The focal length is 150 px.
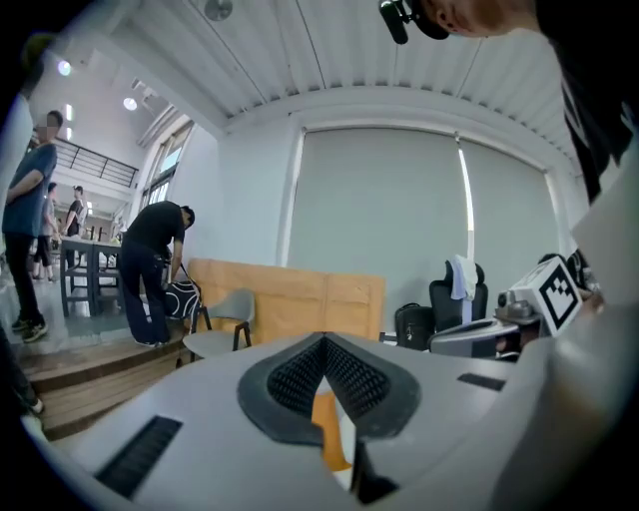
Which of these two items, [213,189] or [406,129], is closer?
[406,129]

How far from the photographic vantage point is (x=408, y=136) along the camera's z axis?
1.195m

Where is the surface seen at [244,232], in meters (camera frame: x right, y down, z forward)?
(-0.721, -0.212, 1.323)

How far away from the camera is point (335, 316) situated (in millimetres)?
1025

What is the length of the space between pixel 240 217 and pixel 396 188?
1.501 meters

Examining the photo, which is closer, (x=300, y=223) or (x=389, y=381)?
(x=389, y=381)

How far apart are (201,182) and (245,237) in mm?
1235

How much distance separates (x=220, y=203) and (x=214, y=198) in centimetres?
15.4

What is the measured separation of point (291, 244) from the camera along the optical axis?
4.595ft

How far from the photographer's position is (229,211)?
1397mm

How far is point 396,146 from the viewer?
4.008 ft

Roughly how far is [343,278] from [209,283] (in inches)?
52.53

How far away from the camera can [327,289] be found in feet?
3.471

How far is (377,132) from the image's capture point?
1271mm

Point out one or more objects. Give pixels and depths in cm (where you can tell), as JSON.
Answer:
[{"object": "large grey blind", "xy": [379, 210], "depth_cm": 123.5}, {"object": "white ribbed ceiling", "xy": [299, 50]}, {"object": "cushion", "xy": [326, 428]}]

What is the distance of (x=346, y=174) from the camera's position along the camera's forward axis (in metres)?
1.321

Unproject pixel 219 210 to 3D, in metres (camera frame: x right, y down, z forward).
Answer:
(-1.112, -0.489, 1.435)

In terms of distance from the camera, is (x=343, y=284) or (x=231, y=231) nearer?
(x=343, y=284)
